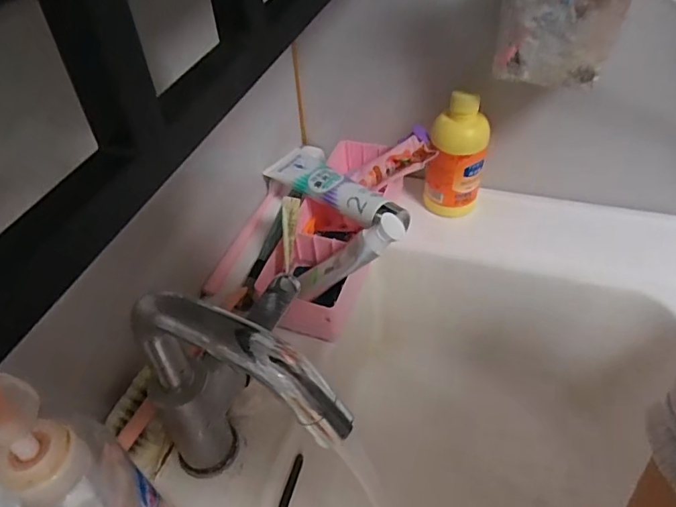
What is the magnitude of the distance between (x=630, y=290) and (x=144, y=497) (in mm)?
475

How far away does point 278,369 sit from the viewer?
25.2cm

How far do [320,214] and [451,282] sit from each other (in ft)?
0.540

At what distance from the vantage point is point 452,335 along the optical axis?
577mm

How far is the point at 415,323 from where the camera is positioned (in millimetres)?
585

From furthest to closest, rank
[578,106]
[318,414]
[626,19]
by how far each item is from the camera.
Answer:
[578,106], [626,19], [318,414]

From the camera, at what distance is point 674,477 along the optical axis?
0.326 meters

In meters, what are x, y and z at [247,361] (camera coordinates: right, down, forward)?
(-0.045, 0.053, 0.252)

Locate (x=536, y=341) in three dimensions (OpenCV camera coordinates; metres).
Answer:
(0.216, 0.095, 0.552)

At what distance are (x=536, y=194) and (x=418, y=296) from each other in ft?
0.637

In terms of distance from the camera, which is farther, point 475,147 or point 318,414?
point 475,147

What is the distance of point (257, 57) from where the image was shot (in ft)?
0.860

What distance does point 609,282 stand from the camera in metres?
0.522

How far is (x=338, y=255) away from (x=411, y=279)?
0.122 meters

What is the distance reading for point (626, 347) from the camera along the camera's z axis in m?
0.520

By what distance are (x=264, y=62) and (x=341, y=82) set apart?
505mm

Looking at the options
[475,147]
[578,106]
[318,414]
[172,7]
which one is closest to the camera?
[318,414]

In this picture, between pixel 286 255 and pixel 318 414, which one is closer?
pixel 318 414

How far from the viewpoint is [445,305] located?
0.573 metres

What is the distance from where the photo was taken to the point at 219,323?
10.35 inches

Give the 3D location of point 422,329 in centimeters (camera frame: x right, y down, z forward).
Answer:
(9.7, 8.7, 58.4)

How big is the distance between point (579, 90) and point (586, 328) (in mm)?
242

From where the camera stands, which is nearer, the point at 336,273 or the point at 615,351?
the point at 336,273
